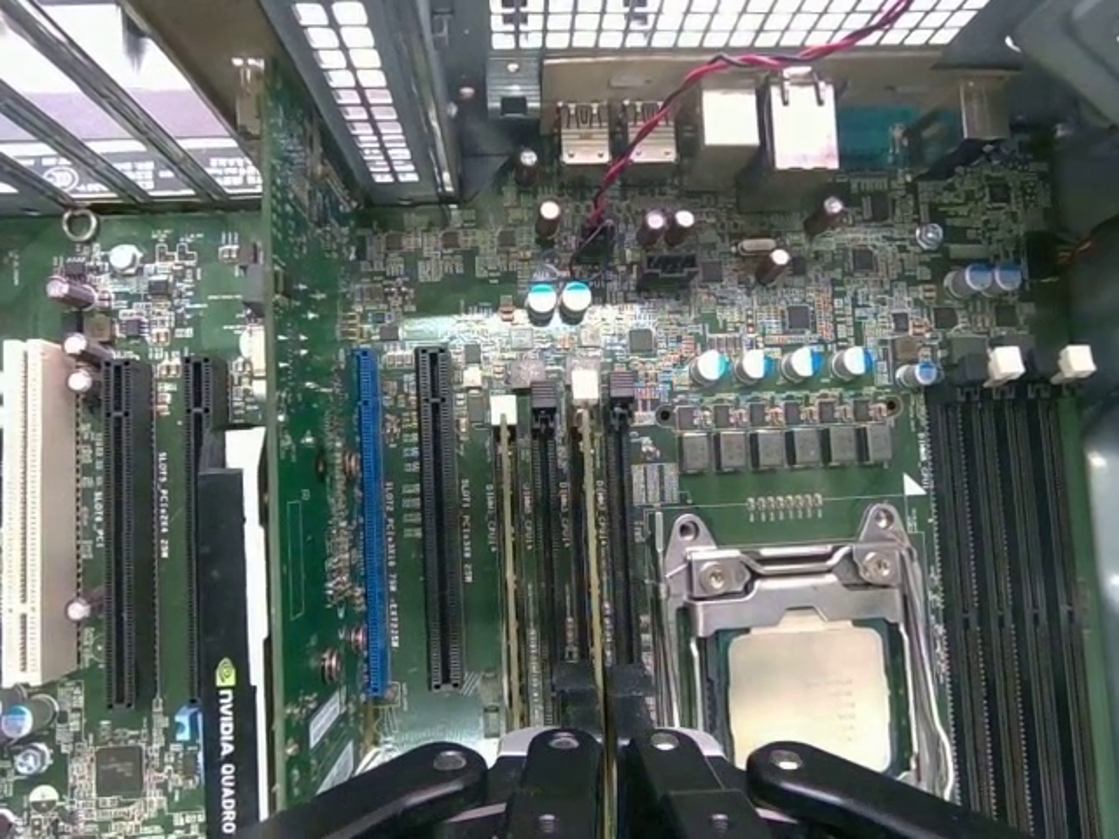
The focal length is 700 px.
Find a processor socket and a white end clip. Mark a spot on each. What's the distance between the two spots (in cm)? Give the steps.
Processor socket: pixel (805, 689), depth ≈ 18.4 cm
White end clip: pixel (588, 383), depth ≈ 17.6 cm
Difference in the image plane ≈ 10.0 cm
Depth difference = 18.4 − 17.6 = 0.8 cm
Total distance = √(difference in the image plane² + depth difference²) = √(10.0² + 0.8²) = 10.0 cm
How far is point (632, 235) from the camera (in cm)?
19.8
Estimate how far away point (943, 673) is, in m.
0.193
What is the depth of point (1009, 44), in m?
0.166
